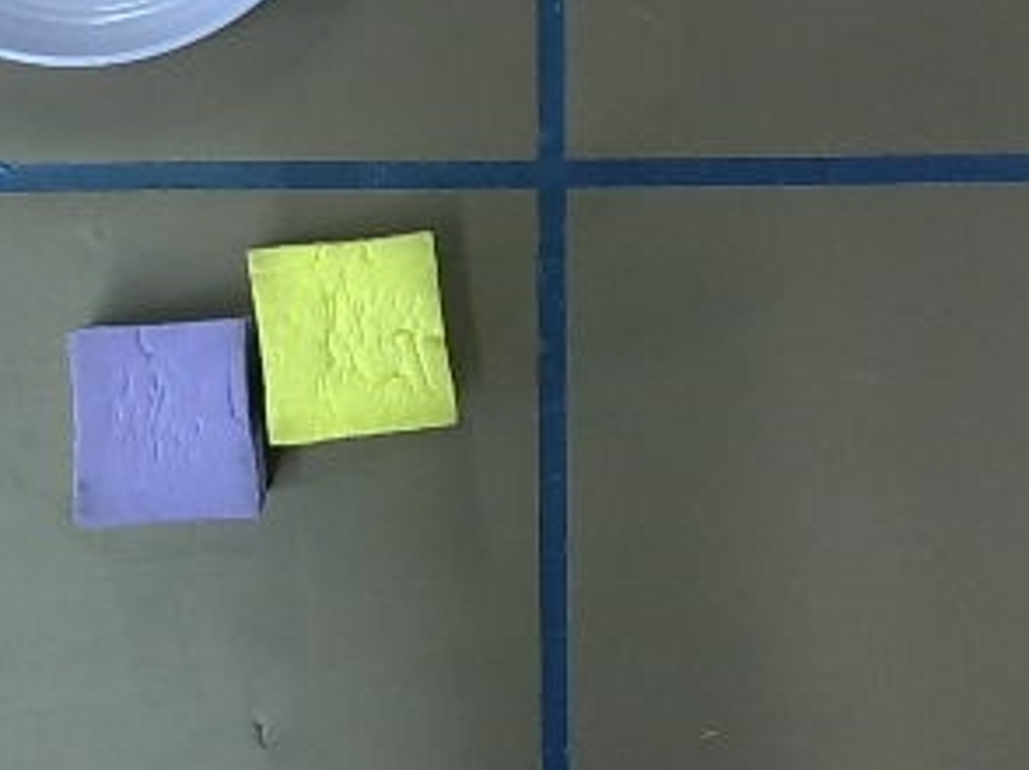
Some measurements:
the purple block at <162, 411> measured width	2.2 in
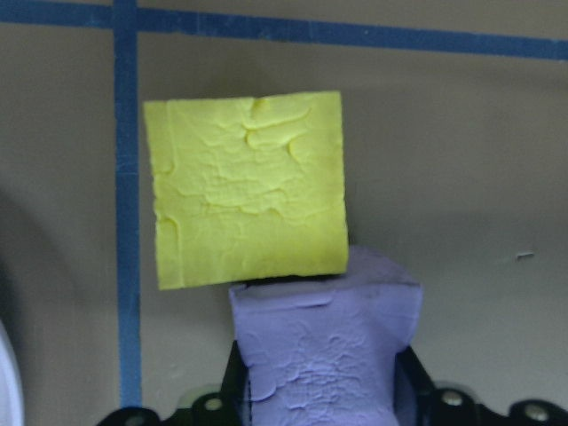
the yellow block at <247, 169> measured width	2.3 in
